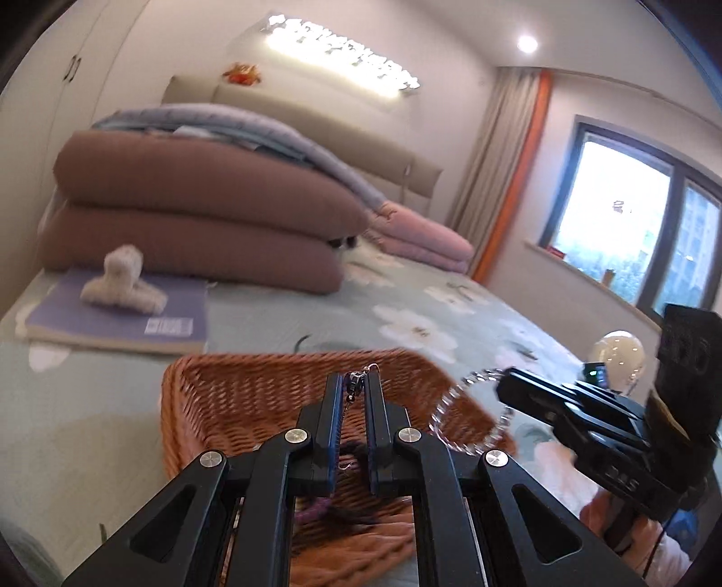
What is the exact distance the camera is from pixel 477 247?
2027 millimetres

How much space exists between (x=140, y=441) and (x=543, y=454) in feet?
1.67

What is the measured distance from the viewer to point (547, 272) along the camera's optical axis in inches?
64.55

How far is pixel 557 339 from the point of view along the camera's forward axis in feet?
5.09

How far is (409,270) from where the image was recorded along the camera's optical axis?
1091 millimetres

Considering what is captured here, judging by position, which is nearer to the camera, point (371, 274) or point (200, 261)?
point (200, 261)

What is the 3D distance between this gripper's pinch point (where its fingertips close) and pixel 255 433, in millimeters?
141

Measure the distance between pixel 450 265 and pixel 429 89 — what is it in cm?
144.9

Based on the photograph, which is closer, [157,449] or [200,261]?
[157,449]

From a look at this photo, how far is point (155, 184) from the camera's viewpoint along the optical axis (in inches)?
12.08

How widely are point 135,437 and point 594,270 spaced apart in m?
2.25

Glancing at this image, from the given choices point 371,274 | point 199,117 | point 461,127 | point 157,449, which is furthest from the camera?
point 461,127

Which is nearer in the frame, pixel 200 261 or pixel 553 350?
pixel 200 261

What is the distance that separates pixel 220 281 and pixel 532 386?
0.48 metres

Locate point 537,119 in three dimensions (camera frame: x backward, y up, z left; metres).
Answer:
(-1.481, 1.515, -1.457)

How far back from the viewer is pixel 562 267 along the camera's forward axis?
1.54 m

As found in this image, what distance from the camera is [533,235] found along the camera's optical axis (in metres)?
1.74

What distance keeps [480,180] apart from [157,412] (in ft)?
8.13

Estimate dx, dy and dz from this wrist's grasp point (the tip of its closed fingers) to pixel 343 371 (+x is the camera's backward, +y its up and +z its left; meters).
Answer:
(-0.146, -0.028, 0.012)

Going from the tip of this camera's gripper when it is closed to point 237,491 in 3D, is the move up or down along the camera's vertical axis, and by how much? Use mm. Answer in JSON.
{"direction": "down", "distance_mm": 18}

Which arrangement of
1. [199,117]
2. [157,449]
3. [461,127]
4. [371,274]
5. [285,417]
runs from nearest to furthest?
[157,449], [285,417], [199,117], [371,274], [461,127]

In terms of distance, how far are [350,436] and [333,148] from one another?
5.175ft

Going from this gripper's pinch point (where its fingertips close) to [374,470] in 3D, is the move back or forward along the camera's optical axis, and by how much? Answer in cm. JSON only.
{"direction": "back", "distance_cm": 6.3}

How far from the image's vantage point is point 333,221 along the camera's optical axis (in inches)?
20.52

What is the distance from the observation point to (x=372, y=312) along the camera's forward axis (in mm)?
578

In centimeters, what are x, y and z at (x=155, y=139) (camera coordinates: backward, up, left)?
(-29.4, 27.0, 31.9)

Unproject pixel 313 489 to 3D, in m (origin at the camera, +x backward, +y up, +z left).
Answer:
(-0.065, -0.050, 0.012)
